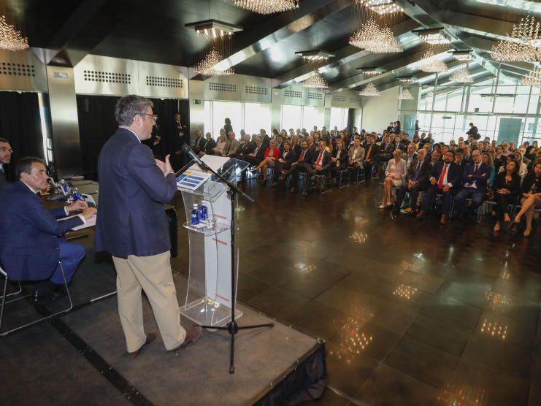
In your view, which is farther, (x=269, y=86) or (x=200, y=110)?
(x=269, y=86)

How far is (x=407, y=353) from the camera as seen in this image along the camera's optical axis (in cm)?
272

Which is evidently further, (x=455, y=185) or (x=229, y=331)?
(x=455, y=185)

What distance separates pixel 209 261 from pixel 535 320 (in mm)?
3029

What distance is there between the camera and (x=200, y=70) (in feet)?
33.1

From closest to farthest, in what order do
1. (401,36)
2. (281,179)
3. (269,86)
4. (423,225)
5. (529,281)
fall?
(529,281), (423,225), (281,179), (401,36), (269,86)

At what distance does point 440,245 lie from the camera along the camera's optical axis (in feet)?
16.8

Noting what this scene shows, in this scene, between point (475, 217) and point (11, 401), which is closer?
point (11, 401)

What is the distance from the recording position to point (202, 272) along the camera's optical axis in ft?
10.2

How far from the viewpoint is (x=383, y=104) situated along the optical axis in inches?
777

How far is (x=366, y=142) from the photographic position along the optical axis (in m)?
11.5

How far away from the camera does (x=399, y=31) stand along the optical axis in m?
10.2

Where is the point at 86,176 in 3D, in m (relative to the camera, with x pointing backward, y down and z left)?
(-9.93, -0.72, 4.93)

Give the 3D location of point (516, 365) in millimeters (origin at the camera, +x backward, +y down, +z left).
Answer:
(-2598, 1215, -1840)

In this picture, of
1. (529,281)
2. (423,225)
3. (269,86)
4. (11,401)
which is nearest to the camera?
(11,401)

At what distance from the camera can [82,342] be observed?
2.68 meters

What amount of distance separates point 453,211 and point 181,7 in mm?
6456

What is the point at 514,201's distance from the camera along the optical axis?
588 centimetres

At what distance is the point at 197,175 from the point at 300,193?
581cm

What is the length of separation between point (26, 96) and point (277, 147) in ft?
19.4

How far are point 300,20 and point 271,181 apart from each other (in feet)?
12.3

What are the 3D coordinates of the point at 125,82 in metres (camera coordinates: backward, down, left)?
(-10.01, -3.27, 3.93)

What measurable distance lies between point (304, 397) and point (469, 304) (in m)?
2.14
